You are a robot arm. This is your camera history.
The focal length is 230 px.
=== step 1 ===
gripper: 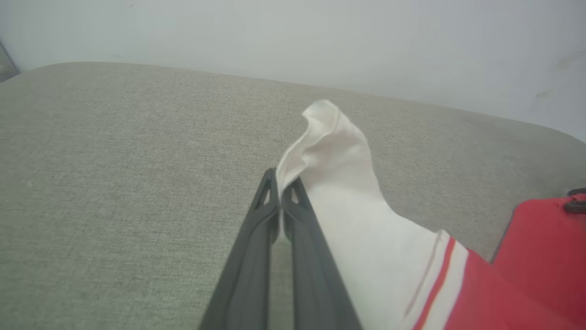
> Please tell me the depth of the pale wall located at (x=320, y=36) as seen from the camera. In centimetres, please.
Approximately 48.9 cm.
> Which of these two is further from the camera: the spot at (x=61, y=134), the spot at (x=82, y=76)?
The spot at (x=82, y=76).
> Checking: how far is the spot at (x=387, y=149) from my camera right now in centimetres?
Approximately 26.1 cm.
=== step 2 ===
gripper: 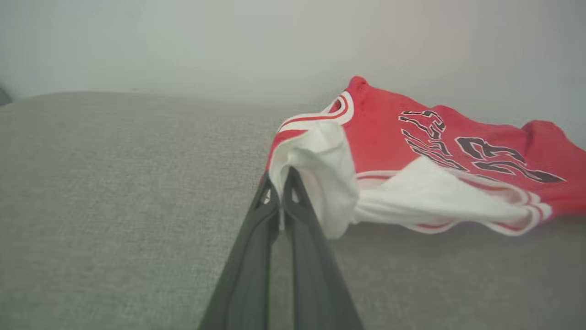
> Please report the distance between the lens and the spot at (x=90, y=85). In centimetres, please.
Approximately 45.7 cm.
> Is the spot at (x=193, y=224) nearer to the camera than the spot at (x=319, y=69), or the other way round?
The spot at (x=193, y=224).
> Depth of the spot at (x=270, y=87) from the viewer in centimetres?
Approximately 44.0 cm.
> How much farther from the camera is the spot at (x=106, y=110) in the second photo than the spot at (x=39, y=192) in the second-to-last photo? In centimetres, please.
8.6 cm.
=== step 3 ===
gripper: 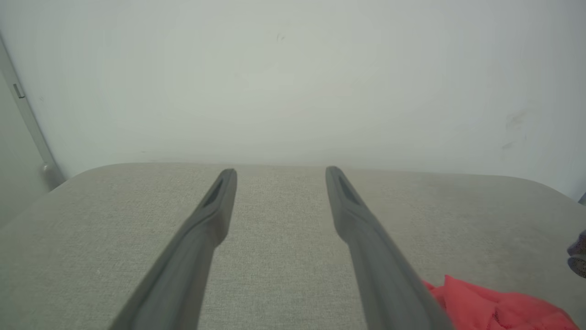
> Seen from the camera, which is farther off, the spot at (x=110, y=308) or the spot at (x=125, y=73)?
The spot at (x=125, y=73).
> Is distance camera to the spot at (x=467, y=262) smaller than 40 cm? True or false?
True.
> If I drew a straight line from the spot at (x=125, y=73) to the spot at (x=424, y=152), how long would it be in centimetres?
Approximately 85.2 cm.
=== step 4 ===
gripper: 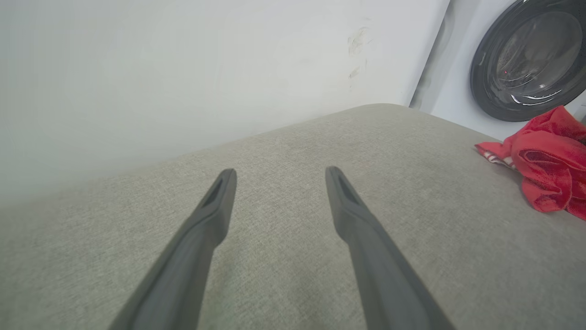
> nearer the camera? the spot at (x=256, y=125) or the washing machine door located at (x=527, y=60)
The spot at (x=256, y=125).
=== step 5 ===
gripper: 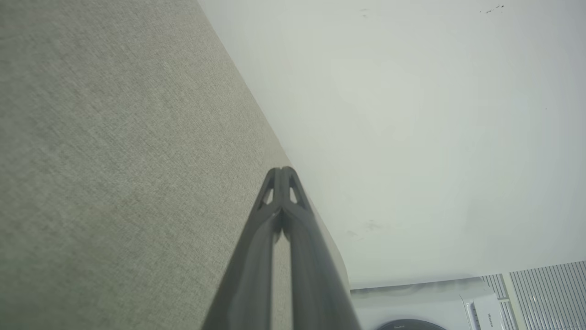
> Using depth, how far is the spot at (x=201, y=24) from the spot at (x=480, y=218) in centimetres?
Approximately 107.9 cm.
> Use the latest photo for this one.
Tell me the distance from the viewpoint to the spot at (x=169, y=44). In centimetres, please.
Approximately 23.5 cm.
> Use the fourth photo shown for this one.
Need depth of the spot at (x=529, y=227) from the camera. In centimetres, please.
Approximately 20.8 cm.
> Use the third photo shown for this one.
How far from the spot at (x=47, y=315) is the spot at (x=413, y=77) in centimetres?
Approximately 76.5 cm.
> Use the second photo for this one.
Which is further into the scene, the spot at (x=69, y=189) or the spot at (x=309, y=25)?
The spot at (x=309, y=25).
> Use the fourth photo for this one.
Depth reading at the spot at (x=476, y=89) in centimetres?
Approximately 79.6 cm.
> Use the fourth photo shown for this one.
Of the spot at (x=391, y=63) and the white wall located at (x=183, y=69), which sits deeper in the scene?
The spot at (x=391, y=63).
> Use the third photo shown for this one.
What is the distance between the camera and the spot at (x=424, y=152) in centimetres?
Approximately 68.5 cm.
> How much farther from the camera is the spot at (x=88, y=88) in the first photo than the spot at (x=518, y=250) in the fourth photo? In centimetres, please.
9.3 cm.
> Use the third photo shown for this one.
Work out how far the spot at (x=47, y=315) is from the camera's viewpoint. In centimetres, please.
Approximately 19.5 cm.
